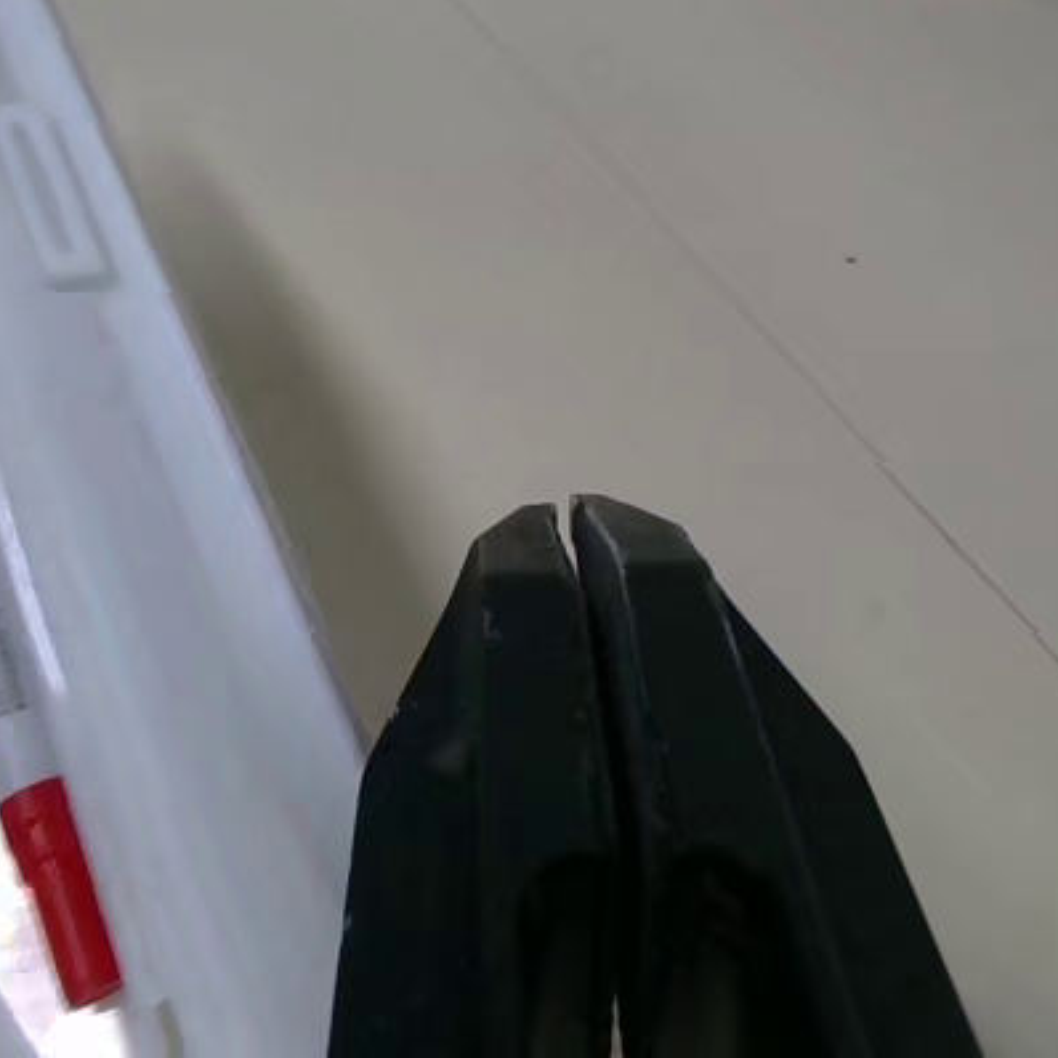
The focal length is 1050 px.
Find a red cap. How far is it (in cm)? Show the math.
Location: (41, 830)
Edge pixels: (28, 789), (98, 1000)
Span in pixels = √((98 - 28)² + (1000 - 789)²) = 222 px
Actual span ≈ 3.3 cm
Distance from the camera = focal length · actual span / span in pixels = 1050 · 3.3 / 222 = 15.6 cm
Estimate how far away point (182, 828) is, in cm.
16.3
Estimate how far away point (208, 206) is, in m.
0.245
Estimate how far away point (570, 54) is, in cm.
28.7
